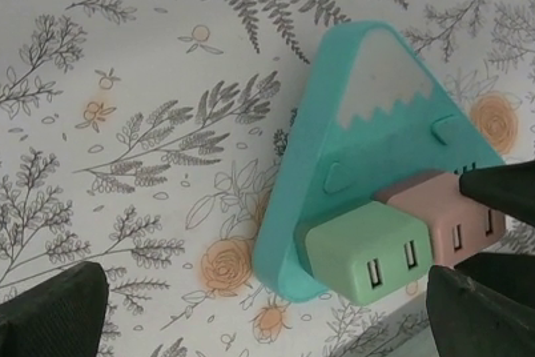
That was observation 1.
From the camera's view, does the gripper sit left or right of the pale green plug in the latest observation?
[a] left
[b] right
a
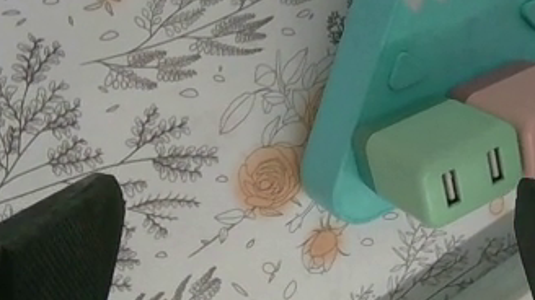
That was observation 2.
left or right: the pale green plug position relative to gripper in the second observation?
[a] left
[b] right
b
